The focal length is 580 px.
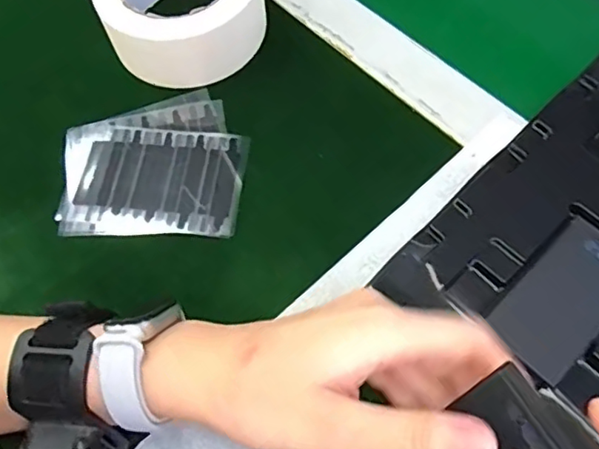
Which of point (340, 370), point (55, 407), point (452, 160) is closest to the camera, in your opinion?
point (340, 370)

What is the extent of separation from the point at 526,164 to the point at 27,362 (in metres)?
0.28

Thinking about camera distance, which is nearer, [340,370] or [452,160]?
[340,370]

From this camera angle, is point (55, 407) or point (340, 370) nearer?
point (340, 370)

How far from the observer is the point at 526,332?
313mm

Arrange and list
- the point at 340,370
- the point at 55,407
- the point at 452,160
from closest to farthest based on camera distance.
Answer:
the point at 340,370 < the point at 55,407 < the point at 452,160

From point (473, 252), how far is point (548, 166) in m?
0.07

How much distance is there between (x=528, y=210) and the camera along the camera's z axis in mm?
336

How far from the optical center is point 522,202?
0.34 meters

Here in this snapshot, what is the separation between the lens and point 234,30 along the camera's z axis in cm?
38.5

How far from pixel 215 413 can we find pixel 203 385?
11mm

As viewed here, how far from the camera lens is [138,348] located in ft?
0.81

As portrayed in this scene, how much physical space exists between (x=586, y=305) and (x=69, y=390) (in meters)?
0.26

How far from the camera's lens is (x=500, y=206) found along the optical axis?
1.112 ft

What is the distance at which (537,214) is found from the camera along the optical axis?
336mm

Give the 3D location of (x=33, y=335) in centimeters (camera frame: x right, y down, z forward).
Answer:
(-11.8, 4.8, 26.4)

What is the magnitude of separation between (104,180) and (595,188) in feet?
0.97

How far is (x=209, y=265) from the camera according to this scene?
0.34 m

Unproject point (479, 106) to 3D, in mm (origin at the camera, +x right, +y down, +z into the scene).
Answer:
(116, -79, 375)

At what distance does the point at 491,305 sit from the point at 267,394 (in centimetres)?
14.5

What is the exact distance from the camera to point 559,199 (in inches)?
13.32

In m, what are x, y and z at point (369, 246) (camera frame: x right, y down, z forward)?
(0.040, 0.011, 0.344)
